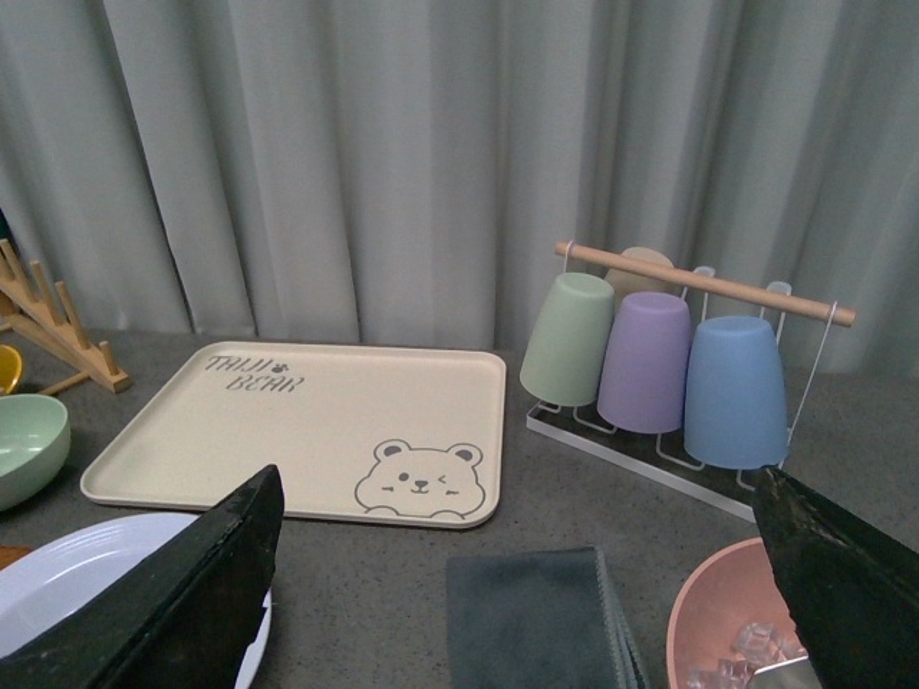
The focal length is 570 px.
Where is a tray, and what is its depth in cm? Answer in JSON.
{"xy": [378, 434], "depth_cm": 58.0}
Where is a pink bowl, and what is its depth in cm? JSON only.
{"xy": [707, 596], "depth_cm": 33.0}
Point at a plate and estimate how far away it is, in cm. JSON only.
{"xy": [62, 574], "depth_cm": 40.8}
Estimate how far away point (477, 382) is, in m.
0.662
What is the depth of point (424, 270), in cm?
67.8
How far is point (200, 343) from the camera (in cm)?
74.1
